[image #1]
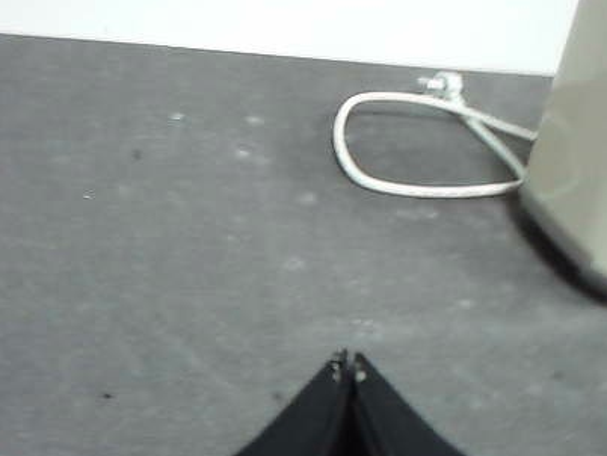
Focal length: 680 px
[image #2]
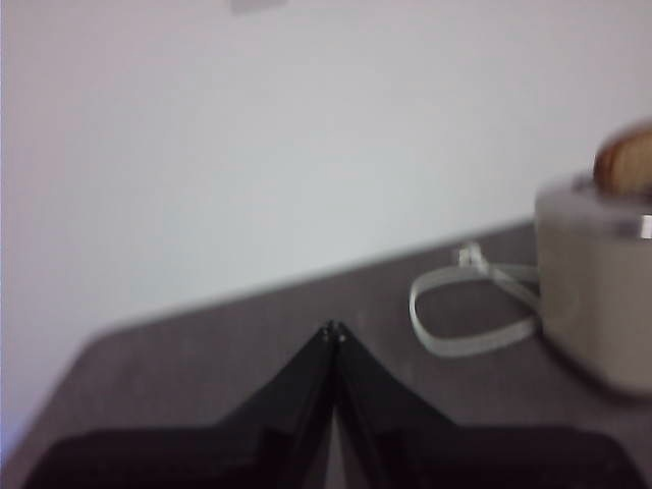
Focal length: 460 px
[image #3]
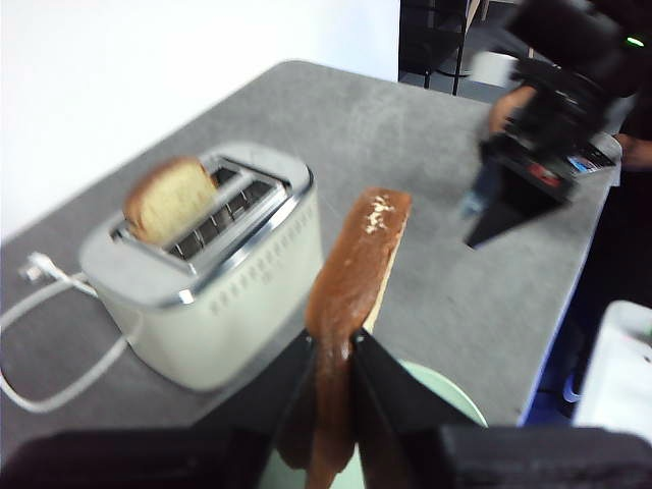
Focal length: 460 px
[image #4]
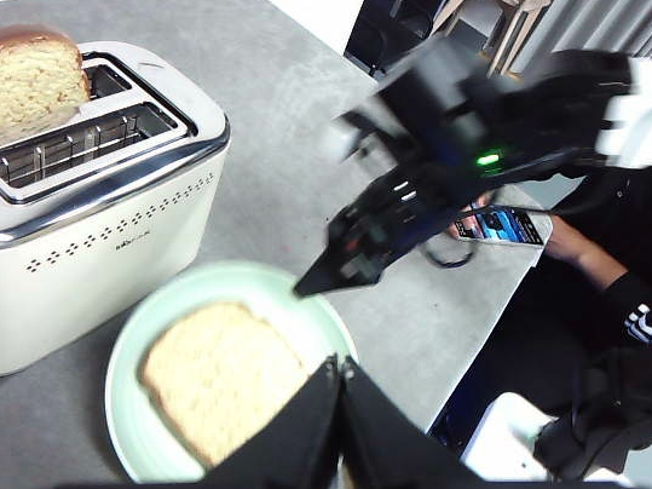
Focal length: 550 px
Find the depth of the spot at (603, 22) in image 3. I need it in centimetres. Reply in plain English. Around 34.0 cm.
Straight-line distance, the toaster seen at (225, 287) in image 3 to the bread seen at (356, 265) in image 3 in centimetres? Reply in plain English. Around 33.6 cm, point to point.
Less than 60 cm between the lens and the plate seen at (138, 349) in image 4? yes
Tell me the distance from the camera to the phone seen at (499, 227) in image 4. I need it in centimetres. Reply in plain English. 83.5 cm.
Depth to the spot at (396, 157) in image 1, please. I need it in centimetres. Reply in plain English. The depth is 56.4 cm.
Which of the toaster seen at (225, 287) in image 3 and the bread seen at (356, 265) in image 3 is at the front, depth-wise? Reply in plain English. That's the bread.
